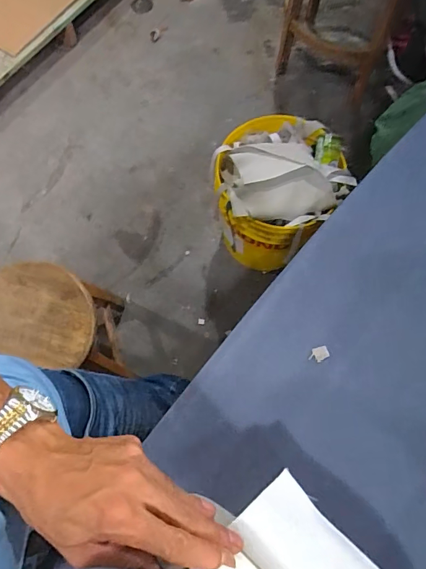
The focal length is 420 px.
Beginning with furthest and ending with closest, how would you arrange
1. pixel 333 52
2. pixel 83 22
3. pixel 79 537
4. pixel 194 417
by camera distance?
1. pixel 83 22
2. pixel 333 52
3. pixel 194 417
4. pixel 79 537

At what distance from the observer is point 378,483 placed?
1.535 feet

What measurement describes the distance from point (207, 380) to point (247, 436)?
0.082 metres

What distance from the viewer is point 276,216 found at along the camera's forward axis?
0.972 m

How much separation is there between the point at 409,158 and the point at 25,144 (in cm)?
141.5

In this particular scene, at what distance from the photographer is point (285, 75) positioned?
156.6 centimetres

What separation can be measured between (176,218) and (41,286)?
1.961 feet

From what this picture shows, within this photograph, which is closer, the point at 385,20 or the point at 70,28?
the point at 385,20

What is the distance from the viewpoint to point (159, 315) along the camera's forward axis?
1.275 meters

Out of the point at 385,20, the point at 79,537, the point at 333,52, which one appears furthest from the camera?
the point at 333,52

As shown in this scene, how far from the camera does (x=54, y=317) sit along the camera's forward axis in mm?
819

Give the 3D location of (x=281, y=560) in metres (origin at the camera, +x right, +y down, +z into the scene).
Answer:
(0.052, 0.209, 0.315)

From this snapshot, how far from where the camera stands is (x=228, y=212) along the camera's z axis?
1020 millimetres

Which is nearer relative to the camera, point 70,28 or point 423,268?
point 423,268

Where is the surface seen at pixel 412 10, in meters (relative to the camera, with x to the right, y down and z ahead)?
(0.528, -0.725, 1.102)

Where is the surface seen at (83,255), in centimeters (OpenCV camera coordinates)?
(-40.8, -9.2, 130.6)

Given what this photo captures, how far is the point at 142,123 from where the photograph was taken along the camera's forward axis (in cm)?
159.8

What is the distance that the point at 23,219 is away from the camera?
1.466m

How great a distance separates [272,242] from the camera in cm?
103.6

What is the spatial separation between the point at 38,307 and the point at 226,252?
657 mm

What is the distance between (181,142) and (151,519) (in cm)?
129.3

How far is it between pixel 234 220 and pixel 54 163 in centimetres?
85.1

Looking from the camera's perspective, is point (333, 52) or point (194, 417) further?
point (333, 52)
